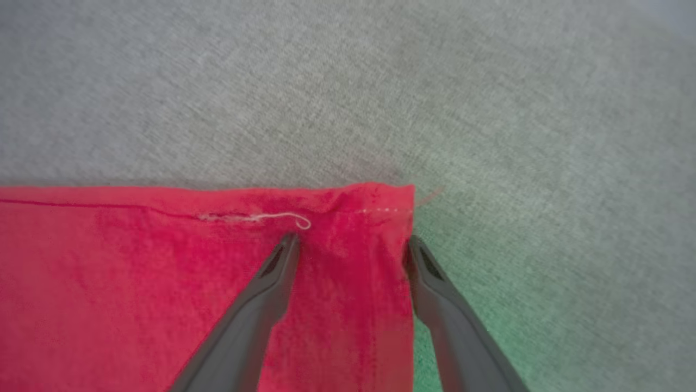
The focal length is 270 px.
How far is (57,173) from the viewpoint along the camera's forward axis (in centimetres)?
9.6

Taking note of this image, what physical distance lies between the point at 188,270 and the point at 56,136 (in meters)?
0.07

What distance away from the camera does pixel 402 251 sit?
0.301 feet

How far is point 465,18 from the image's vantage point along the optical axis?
0.339 feet

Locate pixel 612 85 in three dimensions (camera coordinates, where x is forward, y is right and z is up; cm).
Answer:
(10.5, 10.9, 4.4)

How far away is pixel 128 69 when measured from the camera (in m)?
0.10

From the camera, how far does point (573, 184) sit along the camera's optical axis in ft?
0.32

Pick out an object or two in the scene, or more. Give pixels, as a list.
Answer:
- loose white thread [286, 214]

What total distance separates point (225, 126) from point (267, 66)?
2.7cm

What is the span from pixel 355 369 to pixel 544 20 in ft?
0.50

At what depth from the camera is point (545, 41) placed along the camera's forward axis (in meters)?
0.10

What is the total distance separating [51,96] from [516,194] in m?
0.18

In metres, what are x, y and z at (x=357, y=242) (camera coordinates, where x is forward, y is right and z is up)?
(0.092, 0.004, -0.016)

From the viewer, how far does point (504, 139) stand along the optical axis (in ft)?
0.32

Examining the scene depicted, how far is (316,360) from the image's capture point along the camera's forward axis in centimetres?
9.2
